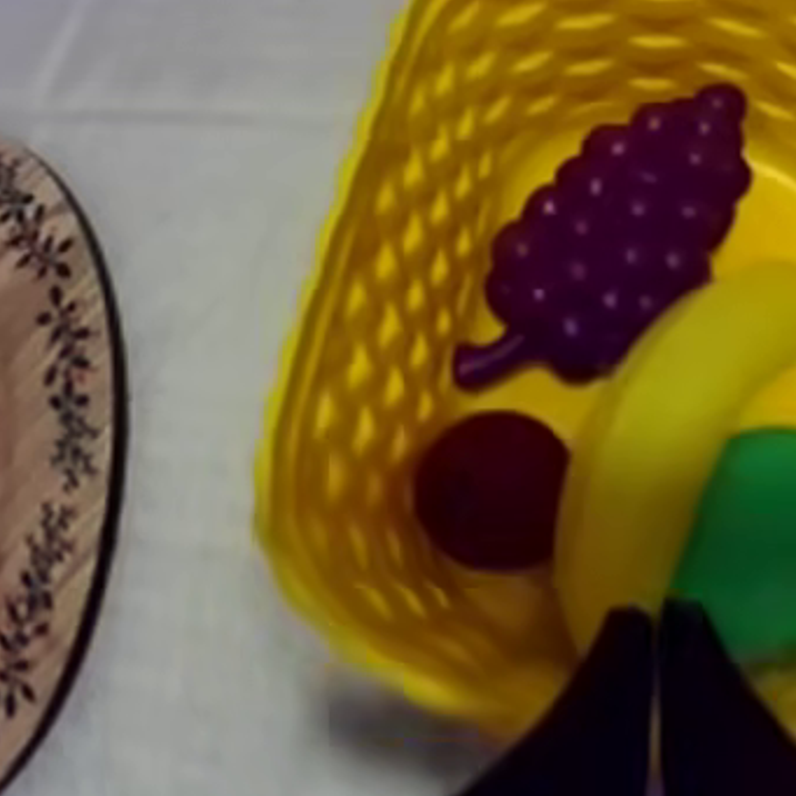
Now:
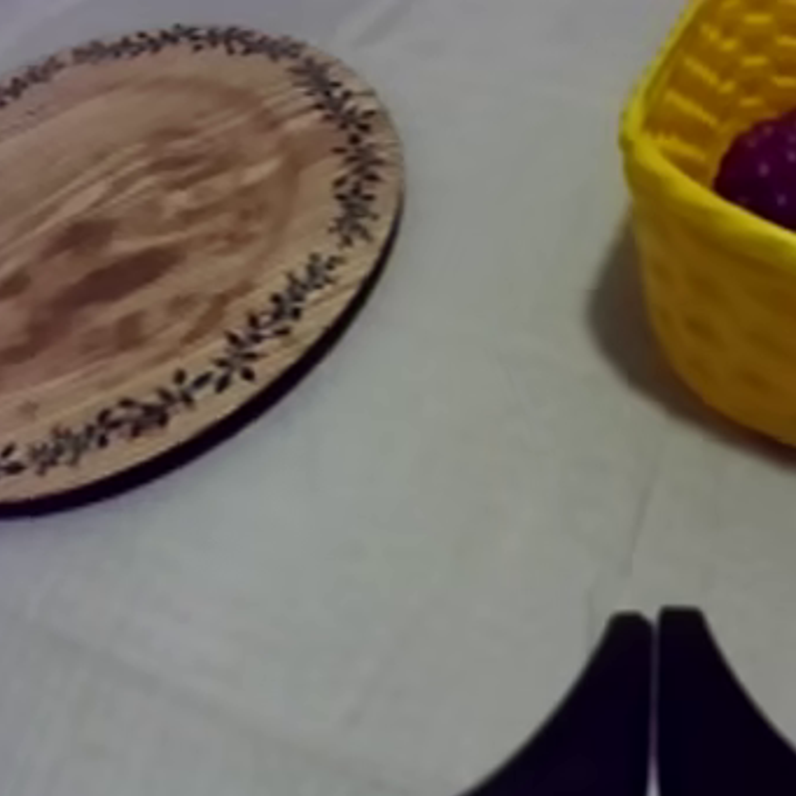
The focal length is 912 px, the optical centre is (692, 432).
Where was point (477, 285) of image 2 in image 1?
[225, 493]
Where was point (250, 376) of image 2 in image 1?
[31, 695]
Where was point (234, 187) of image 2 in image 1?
out of view
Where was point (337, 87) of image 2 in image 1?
[29, 203]
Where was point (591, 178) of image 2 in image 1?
hidden
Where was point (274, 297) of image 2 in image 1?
[23, 576]
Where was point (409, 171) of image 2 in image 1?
[124, 323]
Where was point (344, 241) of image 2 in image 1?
[69, 480]
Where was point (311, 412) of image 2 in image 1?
[101, 705]
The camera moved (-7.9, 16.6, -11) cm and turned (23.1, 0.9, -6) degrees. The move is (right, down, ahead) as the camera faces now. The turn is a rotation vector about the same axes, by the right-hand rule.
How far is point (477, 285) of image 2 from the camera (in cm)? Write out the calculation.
Match in image 1: (225, 493)
Lens distortion: too large to triangulate
Depth by eye ~ 35.1 cm
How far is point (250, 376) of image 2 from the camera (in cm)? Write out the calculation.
Match in image 1: (31, 695)
Lens distortion: too large to triangulate
Depth by eye ~ 29.0 cm
